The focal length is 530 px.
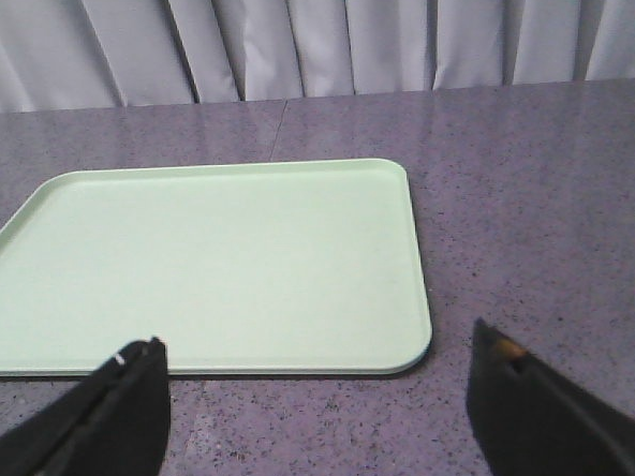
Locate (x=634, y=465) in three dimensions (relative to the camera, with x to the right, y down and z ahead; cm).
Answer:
(3.9, 2.8, 6.7)

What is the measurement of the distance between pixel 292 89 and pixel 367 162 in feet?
0.796

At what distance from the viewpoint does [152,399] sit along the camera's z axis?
4.18 inches

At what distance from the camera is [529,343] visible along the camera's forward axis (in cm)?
35.1

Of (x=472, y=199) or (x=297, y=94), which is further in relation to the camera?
(x=297, y=94)

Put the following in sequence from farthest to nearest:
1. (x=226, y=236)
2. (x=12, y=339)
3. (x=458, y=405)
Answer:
1. (x=226, y=236)
2. (x=12, y=339)
3. (x=458, y=405)

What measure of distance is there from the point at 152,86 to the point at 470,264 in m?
0.524

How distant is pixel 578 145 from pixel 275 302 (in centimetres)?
36.6

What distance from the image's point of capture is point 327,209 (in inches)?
19.19

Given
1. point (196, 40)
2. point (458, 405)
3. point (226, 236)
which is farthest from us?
point (196, 40)

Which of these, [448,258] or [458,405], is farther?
[448,258]

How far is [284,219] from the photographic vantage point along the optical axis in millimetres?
480

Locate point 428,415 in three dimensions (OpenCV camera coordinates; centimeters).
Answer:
(6.5, 10.4, 31.5)

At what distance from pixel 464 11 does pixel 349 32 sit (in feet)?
0.465

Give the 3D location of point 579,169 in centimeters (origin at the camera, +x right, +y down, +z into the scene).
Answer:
(25.0, -6.5, 51.3)

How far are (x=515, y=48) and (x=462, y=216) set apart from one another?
1.028 ft

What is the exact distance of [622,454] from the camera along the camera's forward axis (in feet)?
0.228

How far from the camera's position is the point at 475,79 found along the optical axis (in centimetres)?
68.6

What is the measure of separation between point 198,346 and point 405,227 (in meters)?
0.200

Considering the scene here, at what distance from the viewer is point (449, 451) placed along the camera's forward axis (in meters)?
0.296

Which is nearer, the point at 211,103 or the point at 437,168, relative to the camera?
the point at 437,168

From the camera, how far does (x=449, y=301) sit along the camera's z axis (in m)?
0.387

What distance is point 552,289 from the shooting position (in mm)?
389
